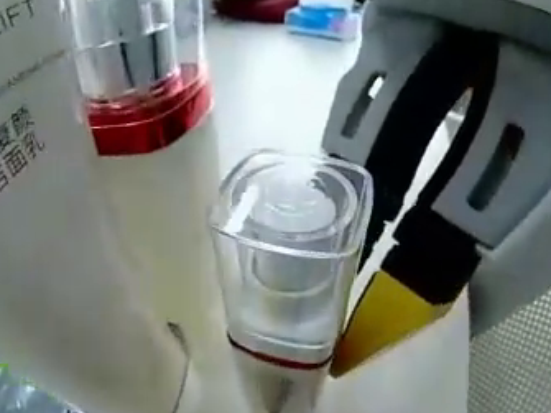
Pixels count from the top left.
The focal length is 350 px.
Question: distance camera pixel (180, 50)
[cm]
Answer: 8.4

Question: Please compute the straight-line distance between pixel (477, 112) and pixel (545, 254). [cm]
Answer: 13.4

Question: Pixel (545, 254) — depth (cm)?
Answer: 15.8

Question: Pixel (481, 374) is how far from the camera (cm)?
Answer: 16.6

